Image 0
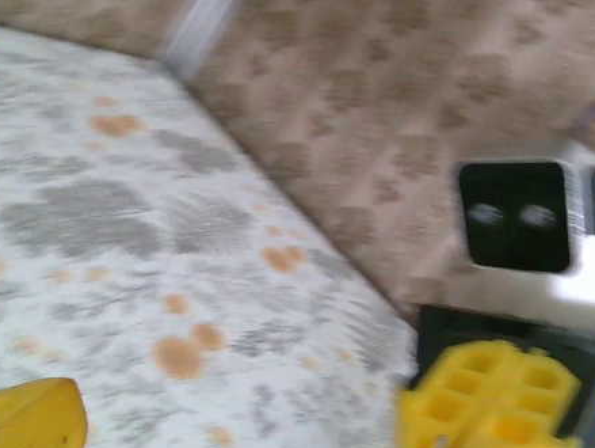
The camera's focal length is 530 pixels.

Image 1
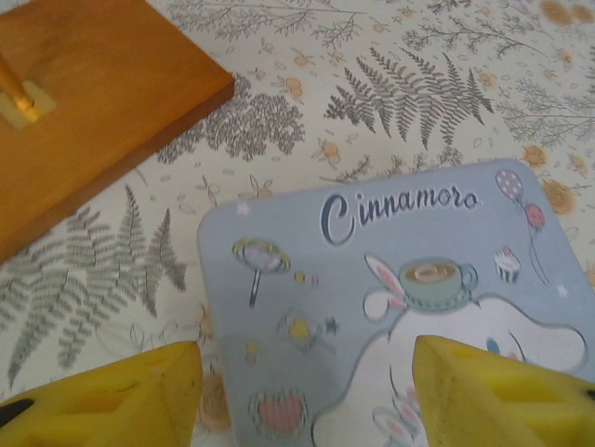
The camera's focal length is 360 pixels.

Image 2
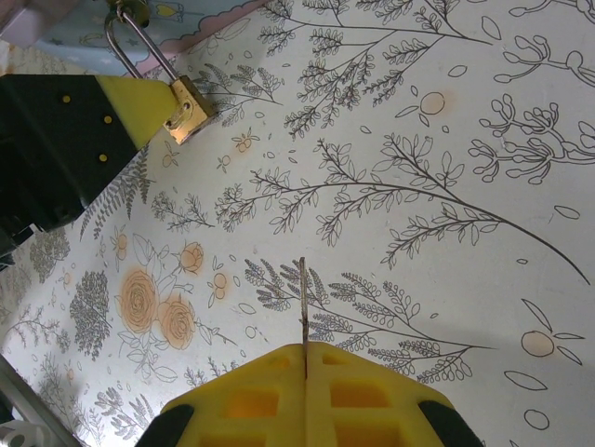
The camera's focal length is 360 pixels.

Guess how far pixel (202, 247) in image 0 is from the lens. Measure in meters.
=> Around 0.533 meters
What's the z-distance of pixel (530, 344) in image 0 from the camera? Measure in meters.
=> Around 0.169 meters
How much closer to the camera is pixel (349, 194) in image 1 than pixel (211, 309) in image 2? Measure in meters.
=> 0.034 meters
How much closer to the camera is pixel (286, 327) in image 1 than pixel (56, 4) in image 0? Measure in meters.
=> 0.527 meters
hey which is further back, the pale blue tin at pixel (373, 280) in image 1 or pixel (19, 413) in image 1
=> The pale blue tin at pixel (373, 280) in image 1
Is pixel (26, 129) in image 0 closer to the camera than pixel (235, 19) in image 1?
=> Nope
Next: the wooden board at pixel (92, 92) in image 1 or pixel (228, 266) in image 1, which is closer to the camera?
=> Pixel (228, 266) in image 1
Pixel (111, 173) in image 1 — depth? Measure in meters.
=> Around 0.205 meters
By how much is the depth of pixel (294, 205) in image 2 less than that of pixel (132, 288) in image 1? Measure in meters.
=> 0.026 meters
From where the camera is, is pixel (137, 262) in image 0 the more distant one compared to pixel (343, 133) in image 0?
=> Nope
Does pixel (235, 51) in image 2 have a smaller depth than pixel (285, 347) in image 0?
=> Yep
